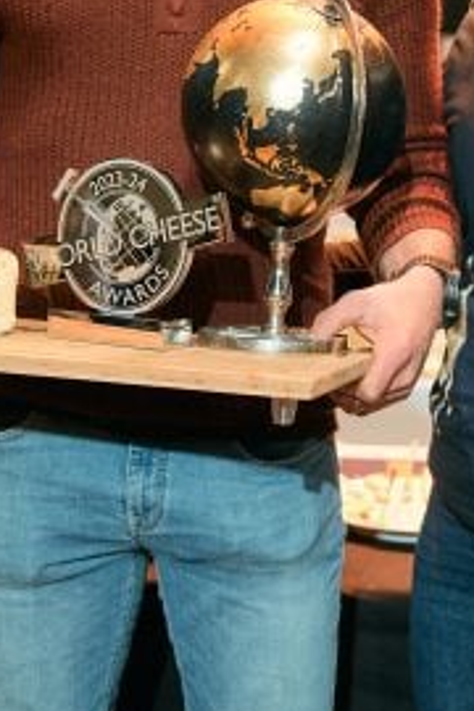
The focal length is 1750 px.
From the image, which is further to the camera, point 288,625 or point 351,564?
point 351,564

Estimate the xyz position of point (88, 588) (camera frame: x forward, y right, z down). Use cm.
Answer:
(179, -15, 23)

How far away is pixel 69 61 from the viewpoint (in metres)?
1.78

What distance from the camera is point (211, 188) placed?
5.54 ft

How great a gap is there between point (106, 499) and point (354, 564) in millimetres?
583

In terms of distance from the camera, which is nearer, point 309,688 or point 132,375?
point 132,375

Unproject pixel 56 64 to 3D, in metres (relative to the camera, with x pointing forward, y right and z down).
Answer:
(1.79, -0.19, -0.30)

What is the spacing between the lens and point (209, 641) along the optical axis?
5.82 feet

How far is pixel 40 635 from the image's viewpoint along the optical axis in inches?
69.8

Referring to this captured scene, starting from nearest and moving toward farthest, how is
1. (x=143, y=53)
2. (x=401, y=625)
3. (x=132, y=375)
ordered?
(x=132, y=375) → (x=143, y=53) → (x=401, y=625)

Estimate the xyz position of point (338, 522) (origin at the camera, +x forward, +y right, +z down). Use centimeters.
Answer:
(183, 10, 17)

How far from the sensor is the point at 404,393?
5.50 ft

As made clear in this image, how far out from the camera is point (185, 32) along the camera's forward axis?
1.76 meters

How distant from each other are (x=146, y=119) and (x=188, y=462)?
348mm

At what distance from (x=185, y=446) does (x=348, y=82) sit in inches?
16.0

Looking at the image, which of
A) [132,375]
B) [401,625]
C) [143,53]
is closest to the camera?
[132,375]

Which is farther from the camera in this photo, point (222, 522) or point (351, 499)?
point (351, 499)

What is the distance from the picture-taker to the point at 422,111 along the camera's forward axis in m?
1.83

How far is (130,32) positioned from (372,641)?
2.77ft

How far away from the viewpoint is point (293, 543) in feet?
5.74

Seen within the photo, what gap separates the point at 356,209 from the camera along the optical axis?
1.87 meters

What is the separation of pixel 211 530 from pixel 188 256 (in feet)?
0.90

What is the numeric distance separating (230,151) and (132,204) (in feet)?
0.41
